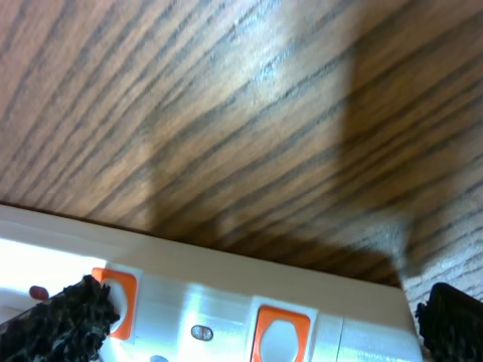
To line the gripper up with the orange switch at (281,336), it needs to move 3mm right.
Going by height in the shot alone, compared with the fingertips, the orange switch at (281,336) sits lower.
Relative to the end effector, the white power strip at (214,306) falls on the left.
